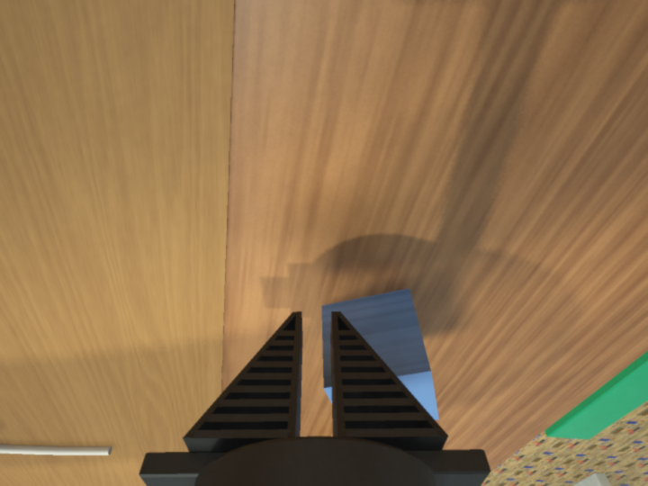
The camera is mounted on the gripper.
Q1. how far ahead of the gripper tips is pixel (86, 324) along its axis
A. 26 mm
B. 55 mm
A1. A.

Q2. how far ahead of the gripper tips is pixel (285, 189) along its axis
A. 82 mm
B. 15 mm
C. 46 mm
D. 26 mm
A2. D.

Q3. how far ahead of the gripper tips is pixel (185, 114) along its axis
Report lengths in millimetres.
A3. 24 mm

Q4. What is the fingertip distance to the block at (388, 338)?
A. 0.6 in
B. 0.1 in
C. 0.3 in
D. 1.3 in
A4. D.

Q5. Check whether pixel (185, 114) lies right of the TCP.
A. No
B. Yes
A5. A.

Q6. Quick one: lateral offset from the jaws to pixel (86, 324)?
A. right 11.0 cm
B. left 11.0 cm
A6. B.

